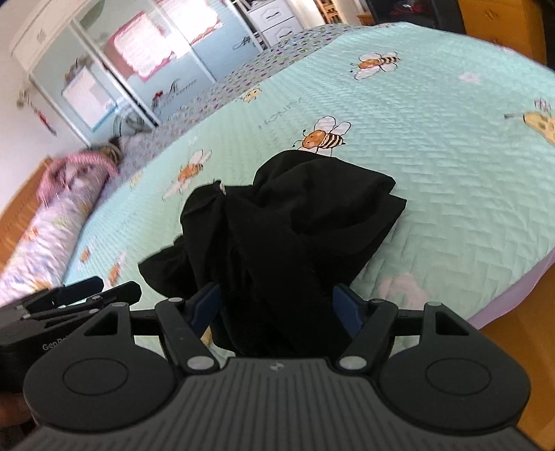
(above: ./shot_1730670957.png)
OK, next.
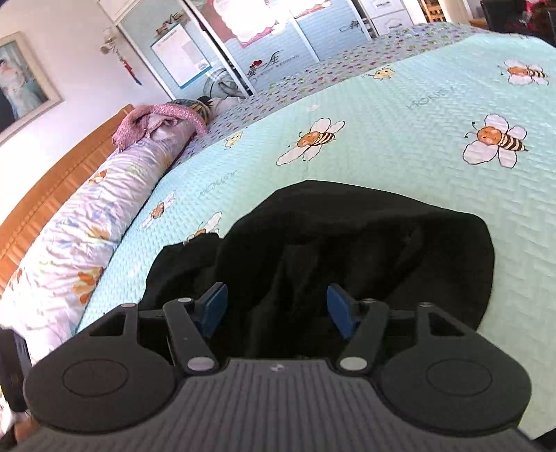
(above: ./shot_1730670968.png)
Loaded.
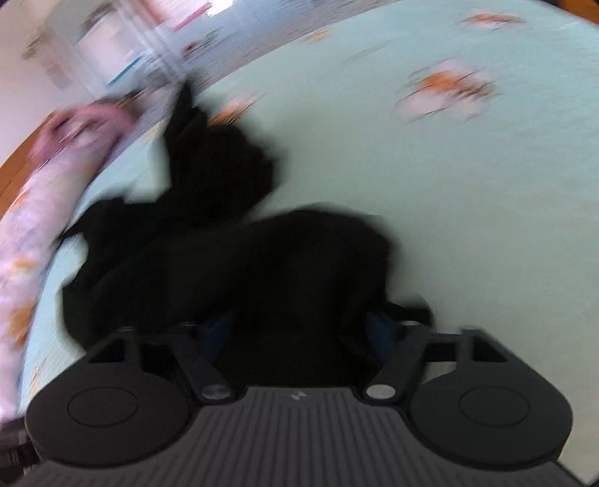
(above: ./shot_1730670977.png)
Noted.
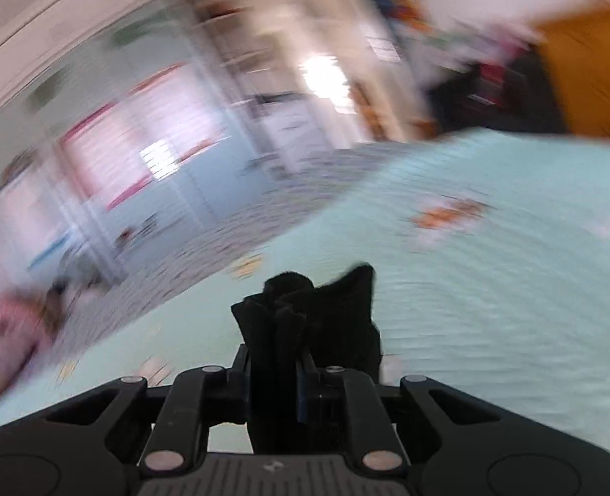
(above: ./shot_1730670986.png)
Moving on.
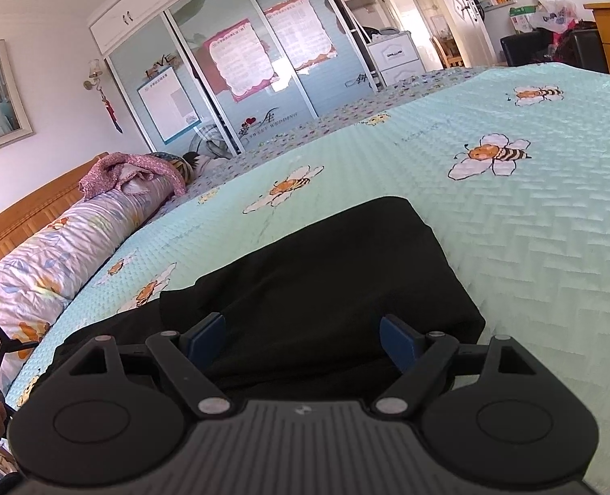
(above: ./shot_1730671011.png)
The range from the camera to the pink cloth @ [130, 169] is 47.1 in.
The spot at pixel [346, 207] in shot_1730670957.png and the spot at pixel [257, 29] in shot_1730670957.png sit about 96.4 in from each other.
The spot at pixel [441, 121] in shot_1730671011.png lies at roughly 19.9 in from the camera.
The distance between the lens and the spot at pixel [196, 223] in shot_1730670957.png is 8.1 in.
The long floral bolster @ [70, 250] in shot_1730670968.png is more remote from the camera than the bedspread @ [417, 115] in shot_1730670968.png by 9.5 in.
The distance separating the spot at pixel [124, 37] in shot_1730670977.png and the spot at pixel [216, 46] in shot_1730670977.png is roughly 33.8 in.
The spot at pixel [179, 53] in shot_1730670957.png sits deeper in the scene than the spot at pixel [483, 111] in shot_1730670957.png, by 63.4 in.
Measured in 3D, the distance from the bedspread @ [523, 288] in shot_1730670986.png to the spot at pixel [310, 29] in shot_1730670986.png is 120.1 in.
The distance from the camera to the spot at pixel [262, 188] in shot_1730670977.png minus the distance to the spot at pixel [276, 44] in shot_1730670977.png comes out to -20.0 in.
